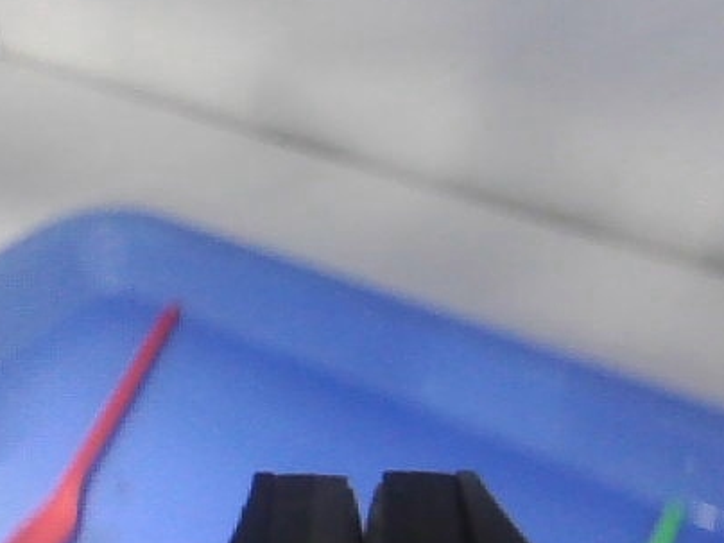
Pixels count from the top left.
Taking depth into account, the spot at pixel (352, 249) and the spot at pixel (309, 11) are 5.6 inches apart.
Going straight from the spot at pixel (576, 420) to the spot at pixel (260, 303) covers 5.3 inches.
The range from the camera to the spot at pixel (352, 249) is 16.9 inches.
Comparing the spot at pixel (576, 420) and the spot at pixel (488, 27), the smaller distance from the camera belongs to the spot at pixel (576, 420).
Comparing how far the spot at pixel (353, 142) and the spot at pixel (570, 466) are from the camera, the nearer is the spot at pixel (570, 466).
